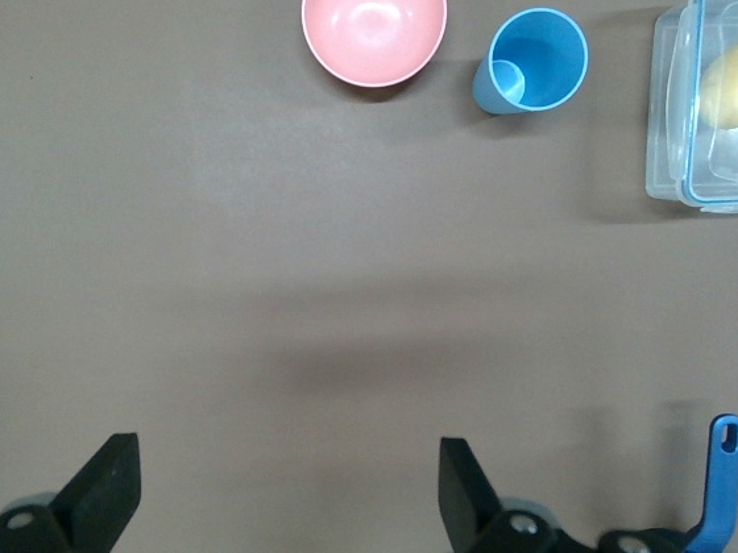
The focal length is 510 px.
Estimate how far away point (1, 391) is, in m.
0.580
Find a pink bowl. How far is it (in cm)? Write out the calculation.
Pixel: (376, 13)
Opposite edges: (302, 16), (446, 16)
Span in pixels = 446 - 302 = 144 px
True span ~ 13.5 cm
Depth = focal length * true span / span in pixels = 510 * 13.5 / 144 = 47.8 cm
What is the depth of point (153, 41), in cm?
53.2
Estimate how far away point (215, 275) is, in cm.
56.0
